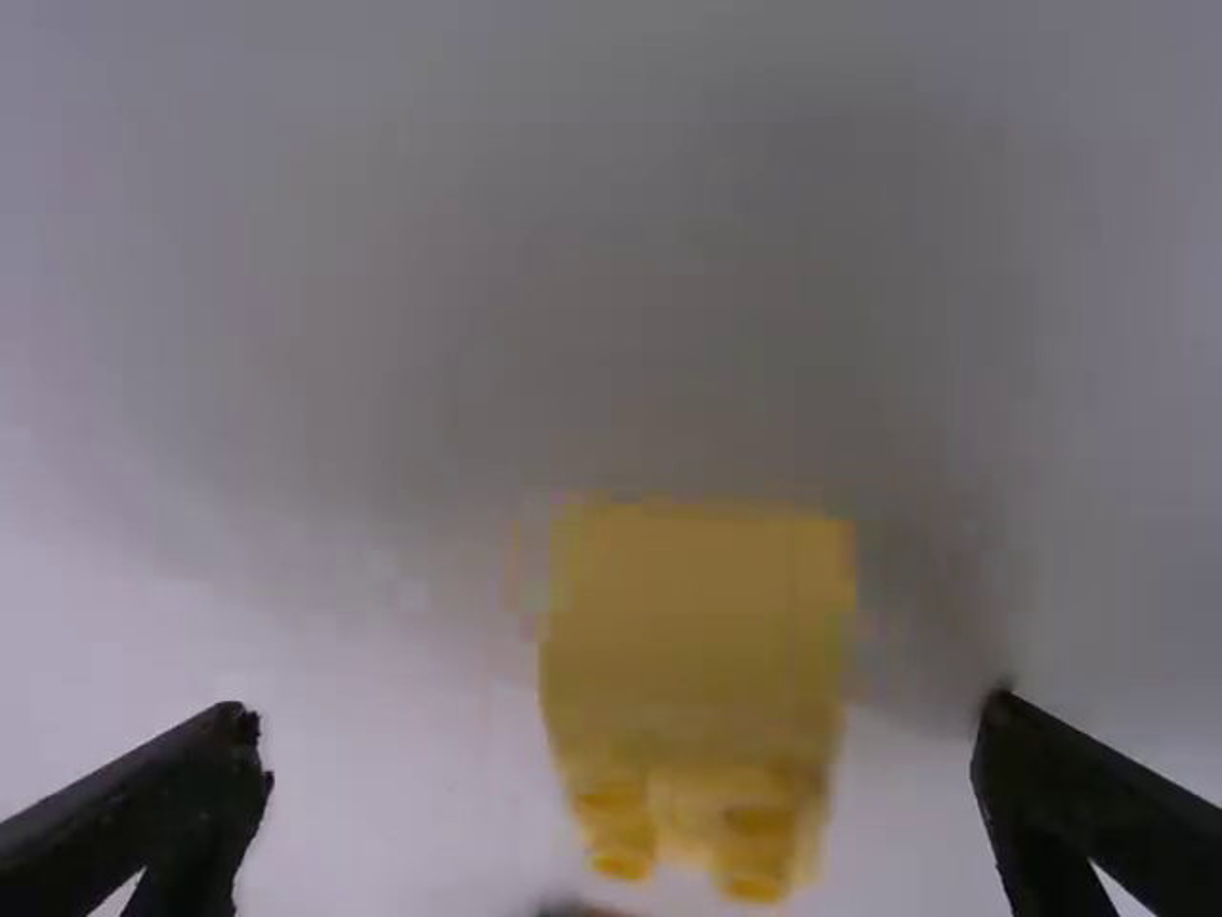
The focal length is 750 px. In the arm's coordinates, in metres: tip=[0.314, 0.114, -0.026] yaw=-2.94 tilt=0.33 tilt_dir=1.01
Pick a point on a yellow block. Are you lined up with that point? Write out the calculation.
Yellow block: pixel (699, 650)
Spot straight below the gripper: (618, 742)
Gap right in the image ~ 0.009 m
Gap up in the image ~ 0.022 m
Image right, in the arm's axes = (cos(yaw), sin(yaw)) = (cos(-2.94), sin(-2.94)) = (-0.980, -0.200)
Image up, in the arm's axes = (-sin(yaw), cos(yaw)) = (0.200, -0.980)
Move = gap right * image right + gap up * image up = 0.009 * (-0.980, -0.200) + 0.022 * (0.200, -0.980) = (-0.004, -0.023) m
New position = tip + move = (0.314, 0.114) + (-0.004, -0.023) = (0.310, 0.091) m
Length of the move = sqrt((-0.004)**2 + (-0.023)**2) = 0.023 m
Lined up (within 0.02 m)? 0.023 >= 0.02, so no
